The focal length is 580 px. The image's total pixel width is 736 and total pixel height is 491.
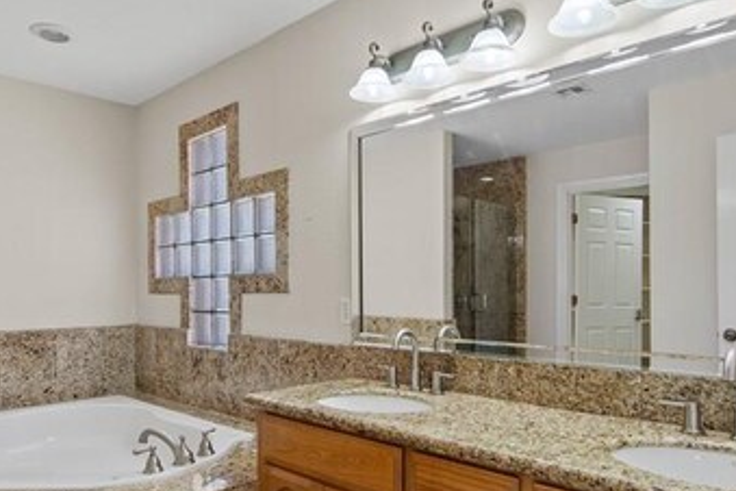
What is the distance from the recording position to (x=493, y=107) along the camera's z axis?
7.01 ft

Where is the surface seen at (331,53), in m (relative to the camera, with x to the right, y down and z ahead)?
(-0.18, -0.87, 2.69)

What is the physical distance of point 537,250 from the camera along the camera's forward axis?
2.02 meters

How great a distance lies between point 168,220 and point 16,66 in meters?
1.21

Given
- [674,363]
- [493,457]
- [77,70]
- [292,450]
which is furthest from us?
[77,70]

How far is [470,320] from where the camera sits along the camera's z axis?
7.12 ft

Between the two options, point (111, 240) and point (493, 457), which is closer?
point (493, 457)

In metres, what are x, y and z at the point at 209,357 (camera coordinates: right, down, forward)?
(-0.92, 0.65, 3.28)

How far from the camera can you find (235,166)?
320 centimetres

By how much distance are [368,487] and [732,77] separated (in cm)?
151

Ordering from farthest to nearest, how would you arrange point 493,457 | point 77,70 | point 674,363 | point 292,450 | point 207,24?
point 77,70 → point 207,24 → point 292,450 → point 674,363 → point 493,457

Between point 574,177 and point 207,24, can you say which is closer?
point 574,177

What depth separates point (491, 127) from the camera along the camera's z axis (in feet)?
7.06

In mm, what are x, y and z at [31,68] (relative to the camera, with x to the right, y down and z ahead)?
(-1949, -1013, 3298)

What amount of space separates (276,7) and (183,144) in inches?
49.0

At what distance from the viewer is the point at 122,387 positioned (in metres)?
3.76

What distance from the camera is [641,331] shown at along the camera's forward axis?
1.73 meters

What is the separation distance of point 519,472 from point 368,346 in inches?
44.2

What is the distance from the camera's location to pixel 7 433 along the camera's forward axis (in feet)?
9.95

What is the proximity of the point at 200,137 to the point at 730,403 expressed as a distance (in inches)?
115

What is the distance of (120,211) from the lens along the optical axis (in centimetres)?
391

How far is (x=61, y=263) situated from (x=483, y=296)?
9.04ft

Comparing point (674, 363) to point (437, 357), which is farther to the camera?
point (437, 357)
